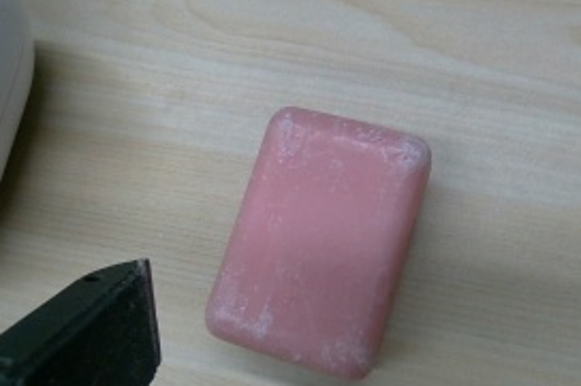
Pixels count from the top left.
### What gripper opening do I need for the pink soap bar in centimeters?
5.0

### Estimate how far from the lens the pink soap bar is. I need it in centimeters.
13.3

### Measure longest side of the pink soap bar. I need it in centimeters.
7.3

